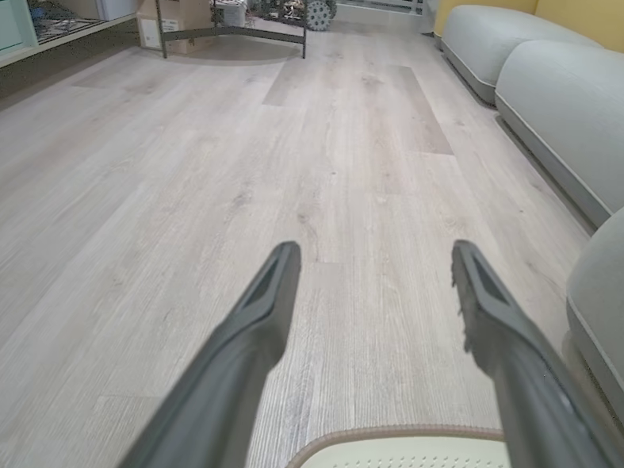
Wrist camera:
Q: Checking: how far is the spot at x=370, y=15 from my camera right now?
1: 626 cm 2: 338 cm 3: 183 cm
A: 2: 338 cm
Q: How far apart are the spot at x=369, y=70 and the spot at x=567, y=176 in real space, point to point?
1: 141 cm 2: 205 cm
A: 1: 141 cm
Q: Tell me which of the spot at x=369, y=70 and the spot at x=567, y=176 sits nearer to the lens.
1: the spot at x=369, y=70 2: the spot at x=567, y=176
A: 2: the spot at x=567, y=176
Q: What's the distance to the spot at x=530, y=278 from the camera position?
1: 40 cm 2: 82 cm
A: 2: 82 cm
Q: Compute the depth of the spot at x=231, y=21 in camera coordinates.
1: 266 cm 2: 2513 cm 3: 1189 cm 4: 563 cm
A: 1: 266 cm
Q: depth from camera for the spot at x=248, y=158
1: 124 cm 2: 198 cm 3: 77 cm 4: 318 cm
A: 1: 124 cm
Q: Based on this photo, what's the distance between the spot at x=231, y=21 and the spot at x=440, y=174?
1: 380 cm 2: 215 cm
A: 2: 215 cm
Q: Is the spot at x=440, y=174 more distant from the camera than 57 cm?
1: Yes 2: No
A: 1: Yes
